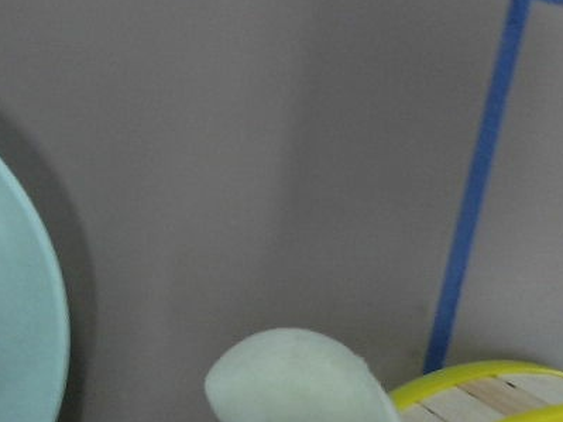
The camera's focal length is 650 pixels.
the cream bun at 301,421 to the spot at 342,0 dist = 18 cm
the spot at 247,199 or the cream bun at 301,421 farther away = The spot at 247,199
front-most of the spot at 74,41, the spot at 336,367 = The spot at 336,367
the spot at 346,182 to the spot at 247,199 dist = 4 cm
